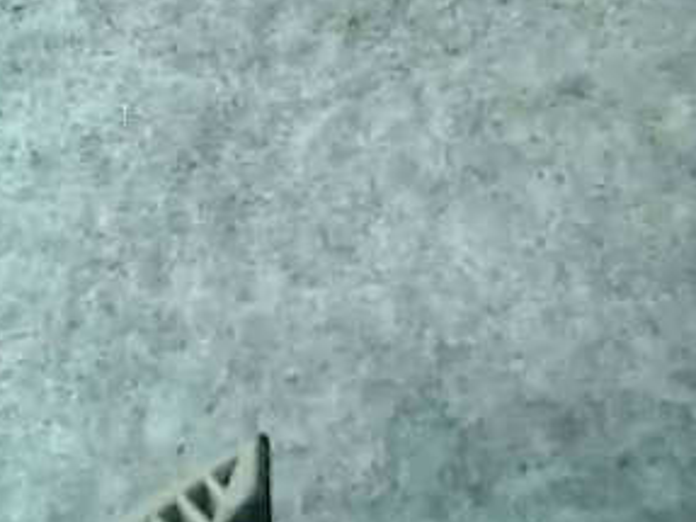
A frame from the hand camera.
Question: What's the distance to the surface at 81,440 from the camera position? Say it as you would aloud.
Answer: seventeen centimetres

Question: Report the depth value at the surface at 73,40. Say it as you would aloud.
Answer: twenty centimetres

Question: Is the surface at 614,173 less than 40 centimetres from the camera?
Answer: yes

